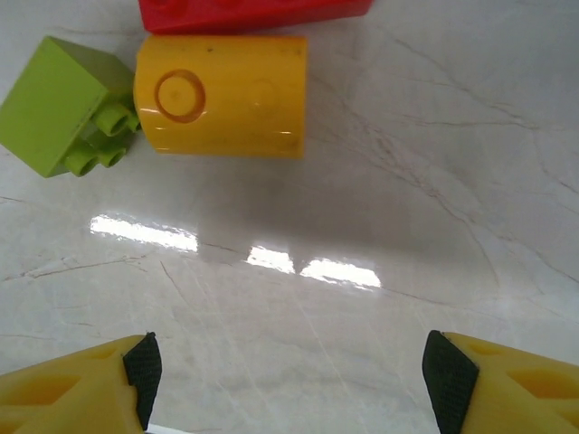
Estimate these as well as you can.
**Question:** In the picture, is moving to the green brick located at (69, 119) from the centre a move away from or towards the right edge? Answer in JSON.
**Answer:** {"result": "away from"}

**Question:** Where should a robot be, left or right of the green brick located at (69, 119), to push it away from the side edge of the picture it's nearest? Answer in JSON.
**Answer:** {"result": "left"}

**Question:** Should the camera pan left to bring the red lego located at (164, 15) to the centre of the shot? Answer in JSON.
**Answer:** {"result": "yes"}

